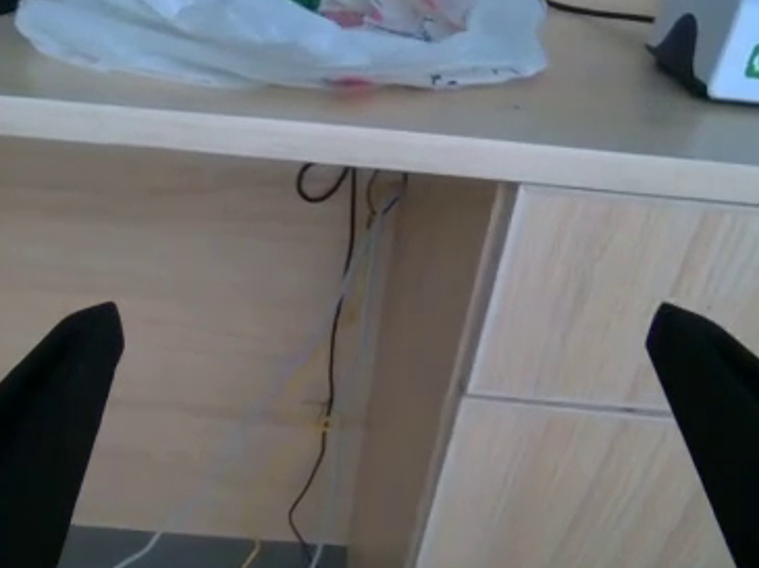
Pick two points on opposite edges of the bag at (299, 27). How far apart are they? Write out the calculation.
Real size ≈ 26.3 cm
Opposite edges: (17, 27), (537, 27)
Size in the image = 537 − 17 = 520 px
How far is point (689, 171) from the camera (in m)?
0.312
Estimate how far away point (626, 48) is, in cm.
42.6
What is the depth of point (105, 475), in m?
1.084
